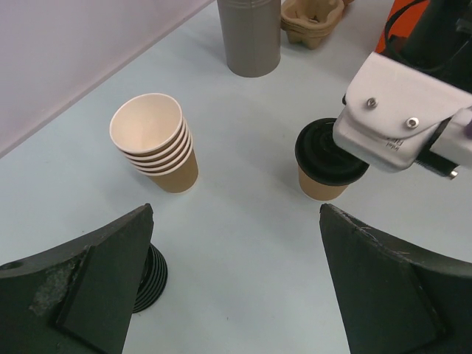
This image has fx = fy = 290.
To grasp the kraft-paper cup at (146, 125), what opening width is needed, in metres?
0.088 metres

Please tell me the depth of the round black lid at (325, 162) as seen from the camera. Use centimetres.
32.2 centimetres

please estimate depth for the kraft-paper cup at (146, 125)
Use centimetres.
38.1 centimetres

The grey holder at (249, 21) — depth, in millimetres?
443 millimetres

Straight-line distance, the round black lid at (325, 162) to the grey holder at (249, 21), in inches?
10.5 inches

